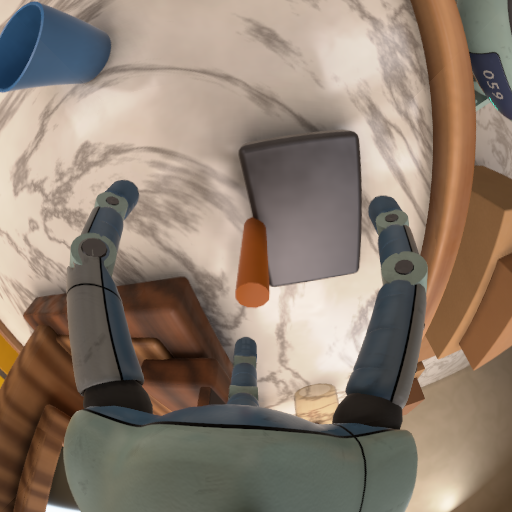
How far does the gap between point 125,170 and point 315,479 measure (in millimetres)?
231

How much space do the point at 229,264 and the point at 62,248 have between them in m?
0.23

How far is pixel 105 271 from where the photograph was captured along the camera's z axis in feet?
0.20

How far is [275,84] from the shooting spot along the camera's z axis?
142mm

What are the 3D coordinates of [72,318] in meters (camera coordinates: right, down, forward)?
(-0.051, 0.017, 0.048)

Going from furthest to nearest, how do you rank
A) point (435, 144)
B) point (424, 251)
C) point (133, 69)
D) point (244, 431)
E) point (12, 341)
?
point (12, 341)
point (424, 251)
point (435, 144)
point (133, 69)
point (244, 431)

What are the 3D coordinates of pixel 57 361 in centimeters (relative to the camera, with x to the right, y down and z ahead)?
(-30.2, 16.0, 22.8)

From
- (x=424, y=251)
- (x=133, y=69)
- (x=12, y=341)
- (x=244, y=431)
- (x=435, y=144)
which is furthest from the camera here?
(x=12, y=341)

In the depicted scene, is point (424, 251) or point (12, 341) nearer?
point (424, 251)

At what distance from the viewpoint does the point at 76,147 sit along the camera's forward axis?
160 millimetres

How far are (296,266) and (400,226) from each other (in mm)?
119

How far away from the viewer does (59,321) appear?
22.5cm

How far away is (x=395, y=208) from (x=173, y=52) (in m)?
0.20

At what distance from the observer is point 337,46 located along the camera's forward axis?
11.9 cm

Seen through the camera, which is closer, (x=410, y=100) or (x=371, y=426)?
(x=371, y=426)

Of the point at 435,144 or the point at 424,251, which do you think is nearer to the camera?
the point at 435,144

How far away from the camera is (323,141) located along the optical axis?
0.460 feet

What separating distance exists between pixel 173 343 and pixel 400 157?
11.64 inches

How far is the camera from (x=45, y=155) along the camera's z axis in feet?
0.52

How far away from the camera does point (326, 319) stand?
28.2 cm

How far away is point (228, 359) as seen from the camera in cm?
32.0

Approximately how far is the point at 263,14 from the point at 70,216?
278 mm

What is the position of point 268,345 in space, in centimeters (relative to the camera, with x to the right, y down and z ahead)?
(1.8, 12.9, 31.3)
